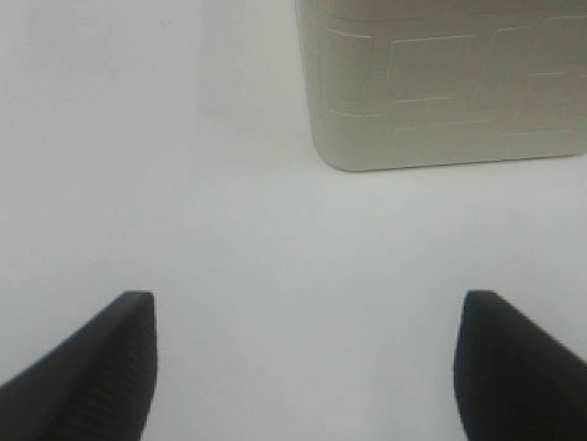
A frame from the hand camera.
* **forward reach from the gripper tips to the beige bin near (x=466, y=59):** 25.8 centimeters.
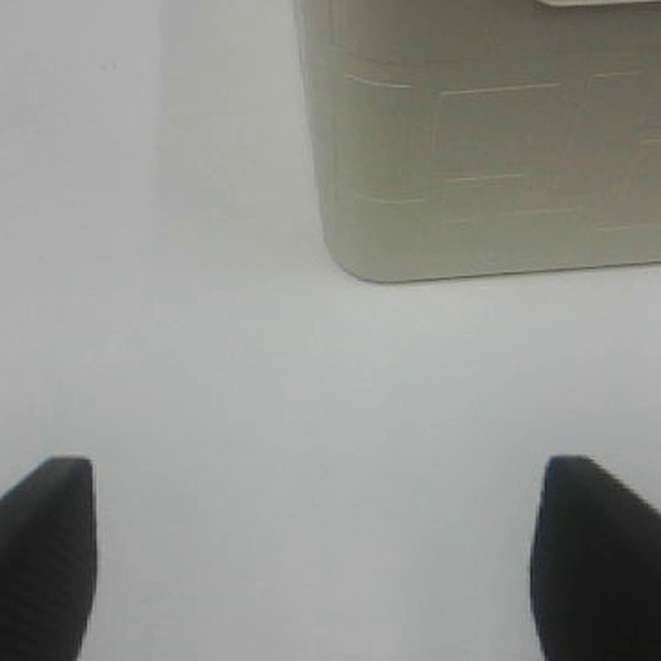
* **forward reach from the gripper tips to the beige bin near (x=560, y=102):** 25.2 centimeters.
